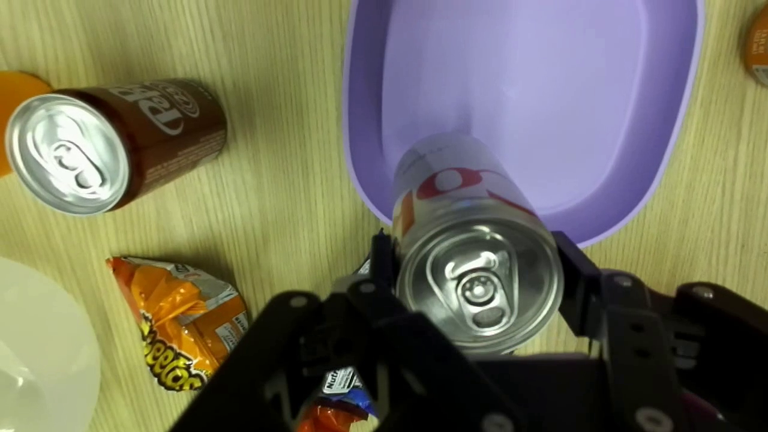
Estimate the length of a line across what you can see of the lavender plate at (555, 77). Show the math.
True size: about 18.4 cm
Opposite edges: (343, 123), (680, 123)
Size in the image = 680 - 343 = 337 px
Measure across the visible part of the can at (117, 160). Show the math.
True size: about 5.6 cm
Opposite edges: (111, 85), (122, 205)
Size in the image = sqrt((122 - 111)^2 + (205 - 85)^2) = 121 px
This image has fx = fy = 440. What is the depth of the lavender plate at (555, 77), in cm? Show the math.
Distance from the camera = focal length * true size / size in the image = 440 * 18.4 / 337 = 24.0 cm
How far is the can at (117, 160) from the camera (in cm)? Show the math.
Distance from the camera = focal length * true size / size in the image = 440 * 5.6 / 121 = 20.4 cm
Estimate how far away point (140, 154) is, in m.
0.20
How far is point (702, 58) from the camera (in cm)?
25.4
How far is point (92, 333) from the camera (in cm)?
33.1
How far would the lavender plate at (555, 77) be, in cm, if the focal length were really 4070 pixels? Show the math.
Distance from the camera = focal length * true size / size in the image = 4070 * 18.4 / 337 = 222.2 cm
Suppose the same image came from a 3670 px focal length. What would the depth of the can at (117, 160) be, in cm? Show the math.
Distance from the camera = focal length * true size / size in the image = 3670 * 5.6 / 121 = 169.9 cm
